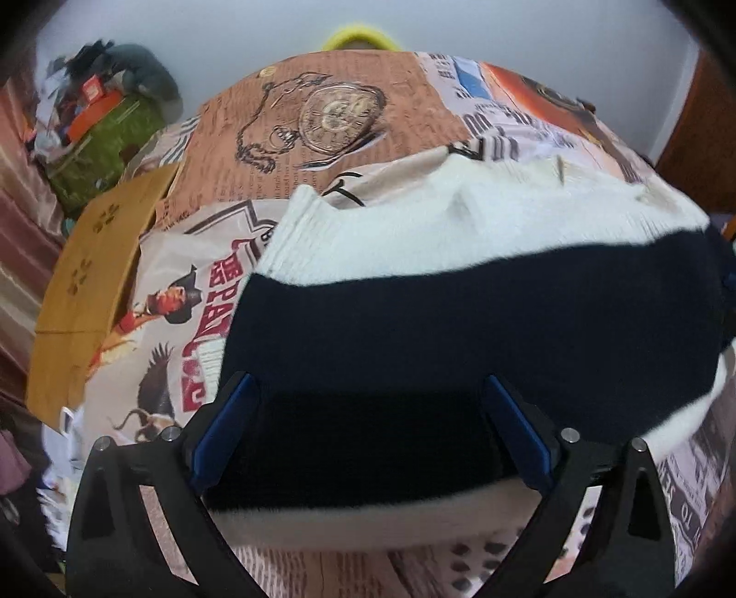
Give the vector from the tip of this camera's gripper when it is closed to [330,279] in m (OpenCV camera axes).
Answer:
(-0.019, -0.043, 0.011)

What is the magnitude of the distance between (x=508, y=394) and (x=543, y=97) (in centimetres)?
54.6

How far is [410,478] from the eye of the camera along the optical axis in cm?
9.1

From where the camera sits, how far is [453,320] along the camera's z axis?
0.401 feet

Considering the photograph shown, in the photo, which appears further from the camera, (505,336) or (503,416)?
(505,336)

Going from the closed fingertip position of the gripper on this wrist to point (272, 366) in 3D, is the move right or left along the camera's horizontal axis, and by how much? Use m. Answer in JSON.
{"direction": "left", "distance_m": 0.042}

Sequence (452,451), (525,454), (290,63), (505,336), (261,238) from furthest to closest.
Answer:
(290,63) > (261,238) > (505,336) > (452,451) > (525,454)

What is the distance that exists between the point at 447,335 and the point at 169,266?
0.26 meters

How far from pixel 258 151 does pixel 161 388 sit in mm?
308

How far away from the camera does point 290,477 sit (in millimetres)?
93

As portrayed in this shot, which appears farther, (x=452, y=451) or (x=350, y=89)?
(x=350, y=89)

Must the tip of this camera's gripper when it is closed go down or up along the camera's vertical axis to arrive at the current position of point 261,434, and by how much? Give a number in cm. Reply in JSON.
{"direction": "down", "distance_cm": 2.2}

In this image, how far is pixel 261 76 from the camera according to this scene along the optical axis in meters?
0.36

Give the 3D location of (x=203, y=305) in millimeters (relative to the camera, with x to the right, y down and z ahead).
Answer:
(-139, 7, 209)

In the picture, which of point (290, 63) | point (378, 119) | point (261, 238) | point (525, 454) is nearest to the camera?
point (525, 454)

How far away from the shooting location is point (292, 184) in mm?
304

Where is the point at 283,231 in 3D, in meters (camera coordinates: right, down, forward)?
(-0.048, -0.037, 0.151)

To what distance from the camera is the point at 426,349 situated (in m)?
0.12

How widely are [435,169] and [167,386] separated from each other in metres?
0.26

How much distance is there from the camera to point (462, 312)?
0.406ft

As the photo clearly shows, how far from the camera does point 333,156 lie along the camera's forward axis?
0.32 meters

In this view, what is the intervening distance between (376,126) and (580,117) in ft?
1.28

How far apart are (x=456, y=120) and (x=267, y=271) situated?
0.970 feet

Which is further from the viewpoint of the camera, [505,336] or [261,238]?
[261,238]

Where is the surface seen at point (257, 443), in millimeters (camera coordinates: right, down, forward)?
(-46, 61, 100)

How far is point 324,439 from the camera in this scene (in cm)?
10.1

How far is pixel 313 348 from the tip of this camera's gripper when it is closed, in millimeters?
28
